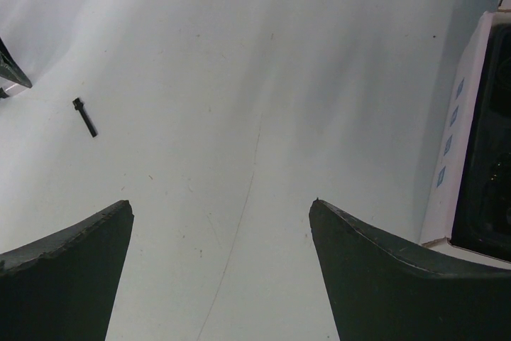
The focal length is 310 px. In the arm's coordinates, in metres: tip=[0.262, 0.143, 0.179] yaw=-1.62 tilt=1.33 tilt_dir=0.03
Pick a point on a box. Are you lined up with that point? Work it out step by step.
Box: at (439, 218)
Where the gripper would land if lowered straight down: (268, 258)
Offset right in the picture ≈ 0.135 m
Offset up in the picture ≈ 0.017 m
Picture right, in the arm's axes = (cos(yaw), sin(yaw)) = (cos(-1.62), sin(-1.62)) = (-0.049, -0.999)
Picture up, in the arm's axes = (-sin(yaw), cos(yaw)) = (0.999, -0.049)
Move = offset right · picture right + offset up · picture up = 0.135 · (-0.049, -0.999) + 0.017 · (0.999, -0.049) = (0.010, -0.136) m
Target = tip + move = (0.262, 0.143) + (0.010, -0.136) = (0.272, 0.007) m
Length of the move = √(0.010² + (-0.136)²) = 0.136 m
Lined up (within 0.02 m)? 0.136 ≥ 0.02, so no
